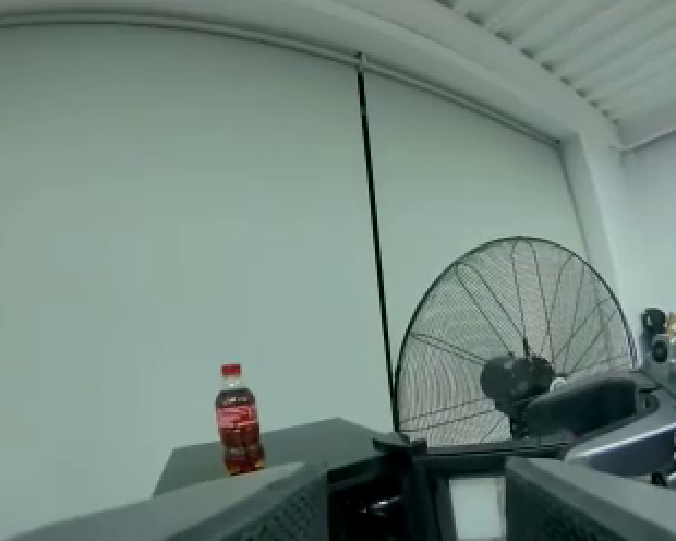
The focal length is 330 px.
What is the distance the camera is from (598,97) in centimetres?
199.6

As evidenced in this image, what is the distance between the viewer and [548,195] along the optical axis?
6.340ft

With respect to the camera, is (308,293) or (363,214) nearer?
(308,293)

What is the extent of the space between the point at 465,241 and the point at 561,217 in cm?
103.7

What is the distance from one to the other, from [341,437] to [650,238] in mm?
3346

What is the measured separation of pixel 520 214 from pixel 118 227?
192.2 centimetres

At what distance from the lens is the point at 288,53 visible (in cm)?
139.7

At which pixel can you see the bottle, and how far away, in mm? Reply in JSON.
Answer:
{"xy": [236, 419], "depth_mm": 439}

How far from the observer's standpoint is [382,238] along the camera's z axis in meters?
1.357

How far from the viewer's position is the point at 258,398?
104.1 centimetres

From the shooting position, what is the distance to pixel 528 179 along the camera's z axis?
187.4 cm

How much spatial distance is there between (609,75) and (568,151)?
0.690 meters

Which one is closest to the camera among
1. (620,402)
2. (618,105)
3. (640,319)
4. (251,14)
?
(620,402)

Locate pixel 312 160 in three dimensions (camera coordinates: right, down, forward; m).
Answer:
(-0.108, -0.438, 1.320)

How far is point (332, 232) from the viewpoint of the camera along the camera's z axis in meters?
1.282

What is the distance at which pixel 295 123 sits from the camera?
4.351 feet

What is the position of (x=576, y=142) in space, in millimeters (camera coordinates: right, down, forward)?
(1759, -1041, 2024)

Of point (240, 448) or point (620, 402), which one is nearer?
point (620, 402)
